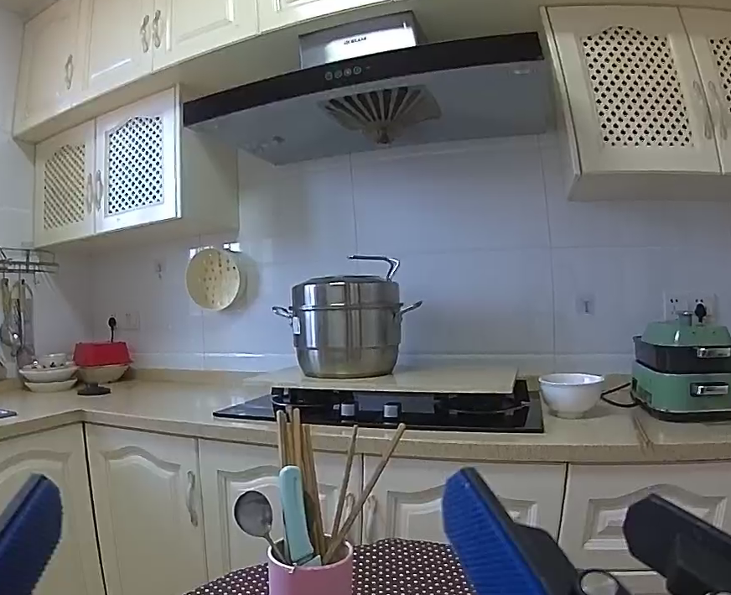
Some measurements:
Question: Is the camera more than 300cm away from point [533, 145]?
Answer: no

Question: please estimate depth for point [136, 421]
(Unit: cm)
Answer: It's roughly 114.6cm from the lens.

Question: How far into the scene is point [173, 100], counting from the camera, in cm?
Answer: The depth is 142.5cm.

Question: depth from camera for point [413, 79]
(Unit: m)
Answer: Around 1.043m.

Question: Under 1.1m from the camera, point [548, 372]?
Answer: no

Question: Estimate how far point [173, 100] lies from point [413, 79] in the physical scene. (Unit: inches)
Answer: They're about 31.3in apart.

